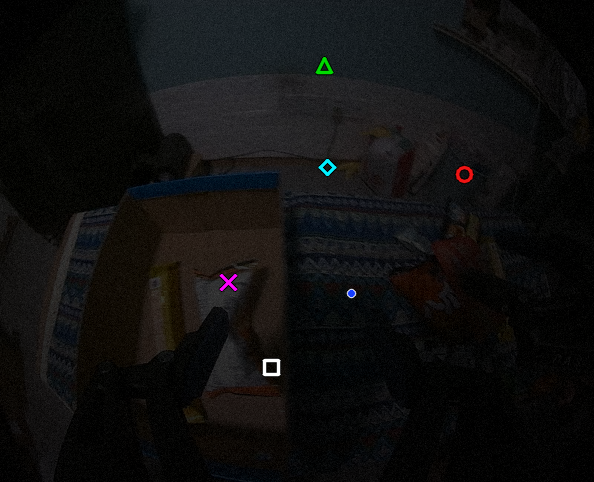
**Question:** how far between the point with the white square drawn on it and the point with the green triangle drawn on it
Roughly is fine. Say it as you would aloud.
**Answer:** Eighty-four centimetres

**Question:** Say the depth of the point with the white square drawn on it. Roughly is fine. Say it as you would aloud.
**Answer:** Twenty-five centimetres

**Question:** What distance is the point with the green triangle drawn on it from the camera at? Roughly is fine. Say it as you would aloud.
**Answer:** Fifty-eight centimetres

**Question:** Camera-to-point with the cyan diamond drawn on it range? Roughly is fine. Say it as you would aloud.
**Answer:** Ninety-six centimetres

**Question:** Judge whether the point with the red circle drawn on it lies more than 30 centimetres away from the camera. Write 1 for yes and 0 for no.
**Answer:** 1

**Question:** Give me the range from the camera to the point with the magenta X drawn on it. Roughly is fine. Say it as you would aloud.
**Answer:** Twenty-four centimetres

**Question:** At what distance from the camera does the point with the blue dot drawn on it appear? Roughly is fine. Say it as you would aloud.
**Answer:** Thirty centimetres

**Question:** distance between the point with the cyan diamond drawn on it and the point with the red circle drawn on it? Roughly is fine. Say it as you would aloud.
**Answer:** Sixty centimetres

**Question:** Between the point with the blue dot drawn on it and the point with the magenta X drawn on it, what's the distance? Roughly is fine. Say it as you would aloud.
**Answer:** Sixteen centimetres

